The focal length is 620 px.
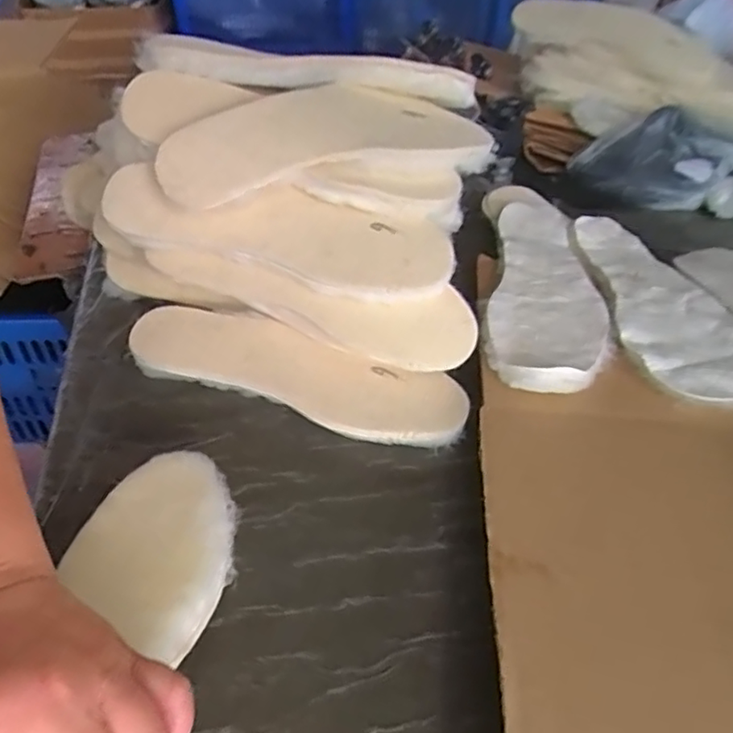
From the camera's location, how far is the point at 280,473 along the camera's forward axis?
44.3 centimetres

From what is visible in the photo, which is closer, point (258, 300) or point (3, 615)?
point (3, 615)

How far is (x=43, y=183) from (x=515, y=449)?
0.744m

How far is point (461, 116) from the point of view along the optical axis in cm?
54.2

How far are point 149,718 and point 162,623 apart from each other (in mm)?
68

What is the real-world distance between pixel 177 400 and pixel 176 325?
0.065 m

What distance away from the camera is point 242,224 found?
1.568 ft

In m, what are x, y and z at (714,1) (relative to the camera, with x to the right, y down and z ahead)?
(0.738, -0.773, 1.309)

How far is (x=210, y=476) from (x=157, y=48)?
0.345m

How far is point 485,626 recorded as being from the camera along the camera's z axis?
1.220 ft

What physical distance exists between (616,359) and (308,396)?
9.46 inches

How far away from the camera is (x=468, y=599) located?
1.252 ft

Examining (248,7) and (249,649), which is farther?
(248,7)

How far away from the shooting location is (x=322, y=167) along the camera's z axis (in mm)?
475

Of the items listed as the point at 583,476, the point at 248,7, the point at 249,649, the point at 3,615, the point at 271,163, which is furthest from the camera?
the point at 248,7

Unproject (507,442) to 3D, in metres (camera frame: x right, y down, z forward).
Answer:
(0.096, 0.052, 0.424)

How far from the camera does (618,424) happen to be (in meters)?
0.440

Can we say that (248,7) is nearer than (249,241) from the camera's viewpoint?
No

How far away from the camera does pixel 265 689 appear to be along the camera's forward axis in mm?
340

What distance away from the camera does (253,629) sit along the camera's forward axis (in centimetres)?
36.4

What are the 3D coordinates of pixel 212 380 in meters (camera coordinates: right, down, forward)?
(-0.122, 0.011, 0.490)

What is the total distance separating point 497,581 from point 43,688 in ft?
0.732

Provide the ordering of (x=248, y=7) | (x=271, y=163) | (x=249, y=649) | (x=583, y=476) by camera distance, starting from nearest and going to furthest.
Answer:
(x=249, y=649) → (x=583, y=476) → (x=271, y=163) → (x=248, y=7)
